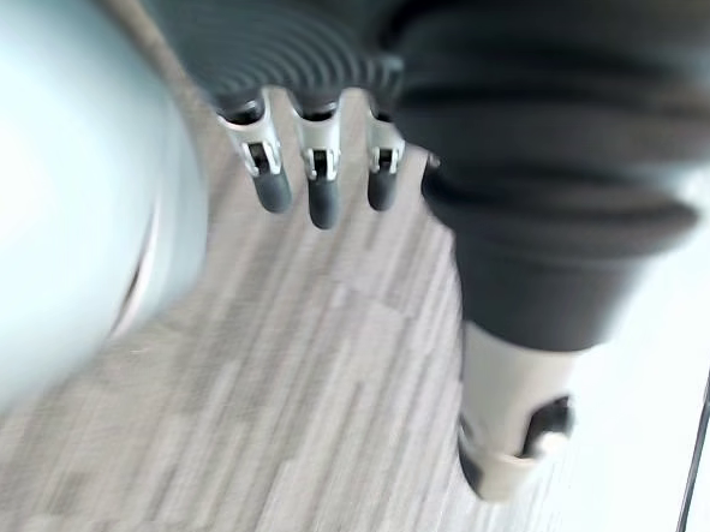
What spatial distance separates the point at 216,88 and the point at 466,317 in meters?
0.10

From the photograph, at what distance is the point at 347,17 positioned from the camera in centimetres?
7.4

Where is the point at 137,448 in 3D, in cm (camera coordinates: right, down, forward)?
(-34.0, 28.6, 56.8)

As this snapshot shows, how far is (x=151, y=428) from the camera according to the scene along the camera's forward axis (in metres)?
0.58

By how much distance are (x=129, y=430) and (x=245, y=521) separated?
0.953ft

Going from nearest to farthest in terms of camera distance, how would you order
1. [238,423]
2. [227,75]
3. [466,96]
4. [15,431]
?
[466,96]
[227,75]
[15,431]
[238,423]

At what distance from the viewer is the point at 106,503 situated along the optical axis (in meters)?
0.54

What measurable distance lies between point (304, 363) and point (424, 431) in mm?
419

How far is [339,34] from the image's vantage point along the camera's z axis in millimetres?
76

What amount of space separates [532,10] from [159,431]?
2.298 ft

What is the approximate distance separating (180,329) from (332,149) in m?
0.53

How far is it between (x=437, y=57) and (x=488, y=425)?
0.07 metres

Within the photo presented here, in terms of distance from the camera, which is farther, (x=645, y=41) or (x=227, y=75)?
(x=227, y=75)

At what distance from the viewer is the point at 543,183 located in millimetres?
49

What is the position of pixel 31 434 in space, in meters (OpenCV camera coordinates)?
(-0.439, 0.229, 0.494)

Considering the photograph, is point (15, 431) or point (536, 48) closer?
point (536, 48)

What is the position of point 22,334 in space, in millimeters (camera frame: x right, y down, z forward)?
(-189, 39, 210)

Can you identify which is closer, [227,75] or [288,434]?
[227,75]

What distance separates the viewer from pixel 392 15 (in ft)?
0.23

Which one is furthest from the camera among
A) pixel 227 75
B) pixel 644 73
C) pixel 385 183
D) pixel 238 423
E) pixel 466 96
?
pixel 238 423

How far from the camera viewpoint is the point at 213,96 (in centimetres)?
12.4

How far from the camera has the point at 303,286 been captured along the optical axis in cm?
73.4

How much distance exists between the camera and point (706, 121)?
43 millimetres
